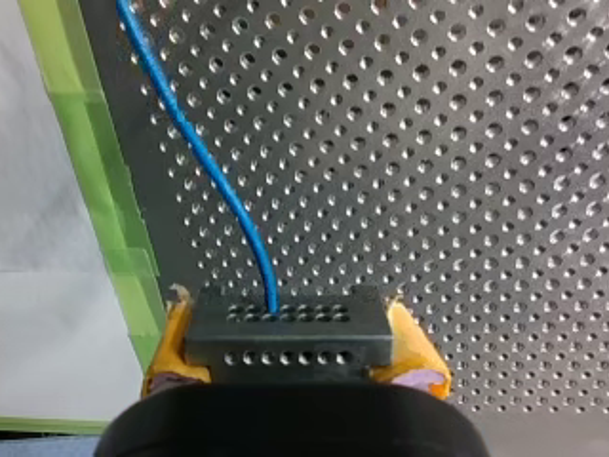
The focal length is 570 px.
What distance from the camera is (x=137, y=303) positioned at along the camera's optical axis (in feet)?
1.554

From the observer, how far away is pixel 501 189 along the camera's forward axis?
371 millimetres

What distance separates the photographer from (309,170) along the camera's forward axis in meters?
0.382

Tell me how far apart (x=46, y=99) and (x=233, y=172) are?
134 mm

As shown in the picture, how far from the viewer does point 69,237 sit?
17.69 inches

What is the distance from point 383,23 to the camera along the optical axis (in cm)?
32.5

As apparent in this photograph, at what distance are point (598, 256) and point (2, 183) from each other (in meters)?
0.432

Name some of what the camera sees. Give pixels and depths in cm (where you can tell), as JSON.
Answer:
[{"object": "black connector", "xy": [290, 328], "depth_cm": 11.2}, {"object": "blue cable", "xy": [196, 153]}]

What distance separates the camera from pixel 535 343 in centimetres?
43.7

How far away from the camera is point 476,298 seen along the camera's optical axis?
424 millimetres

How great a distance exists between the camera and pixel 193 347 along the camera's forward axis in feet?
0.362

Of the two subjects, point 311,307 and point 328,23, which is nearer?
point 311,307

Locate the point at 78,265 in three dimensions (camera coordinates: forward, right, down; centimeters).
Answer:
(46.5, -18.6, 3.1)

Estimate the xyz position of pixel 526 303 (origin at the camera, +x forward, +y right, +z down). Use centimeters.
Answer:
(41.7, 15.8, 5.4)

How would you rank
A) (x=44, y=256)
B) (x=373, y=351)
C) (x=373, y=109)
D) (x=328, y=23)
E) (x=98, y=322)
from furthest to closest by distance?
(x=98, y=322) > (x=44, y=256) > (x=373, y=109) > (x=328, y=23) > (x=373, y=351)

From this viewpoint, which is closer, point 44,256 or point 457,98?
point 457,98

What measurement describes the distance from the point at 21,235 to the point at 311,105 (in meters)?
0.270

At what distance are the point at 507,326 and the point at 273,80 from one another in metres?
0.248
